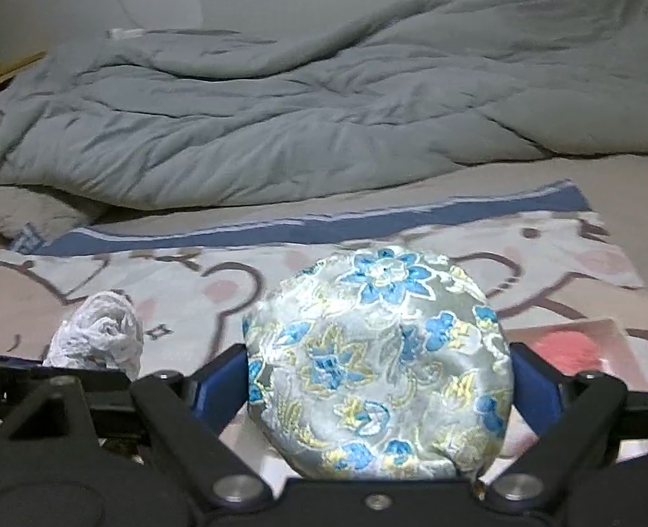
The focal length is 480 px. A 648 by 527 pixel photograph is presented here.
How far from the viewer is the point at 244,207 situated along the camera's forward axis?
0.828m

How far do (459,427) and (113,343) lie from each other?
160 mm

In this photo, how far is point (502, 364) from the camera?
11.2 cm

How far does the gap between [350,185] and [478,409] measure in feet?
2.297

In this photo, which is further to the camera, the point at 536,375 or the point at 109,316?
the point at 109,316

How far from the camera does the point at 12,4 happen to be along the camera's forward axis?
114.1 cm

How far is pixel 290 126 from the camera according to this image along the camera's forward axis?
817 millimetres

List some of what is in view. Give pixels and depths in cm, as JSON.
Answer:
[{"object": "round floral satin pouch", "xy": [379, 365], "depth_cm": 11.5}]

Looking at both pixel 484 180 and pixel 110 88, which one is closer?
pixel 484 180

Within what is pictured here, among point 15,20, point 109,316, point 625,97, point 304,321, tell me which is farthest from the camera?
point 15,20

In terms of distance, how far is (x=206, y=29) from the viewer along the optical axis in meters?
1.190

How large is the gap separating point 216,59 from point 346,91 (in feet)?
1.096

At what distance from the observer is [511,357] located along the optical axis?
116 mm

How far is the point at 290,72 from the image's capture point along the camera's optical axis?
1019 mm

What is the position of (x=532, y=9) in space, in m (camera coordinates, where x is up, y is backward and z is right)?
(0.567, -0.884, 0.454)

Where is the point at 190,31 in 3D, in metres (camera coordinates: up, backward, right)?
(0.605, -1.131, -0.370)

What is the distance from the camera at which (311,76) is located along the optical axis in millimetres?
981

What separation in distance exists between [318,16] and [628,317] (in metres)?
1.065
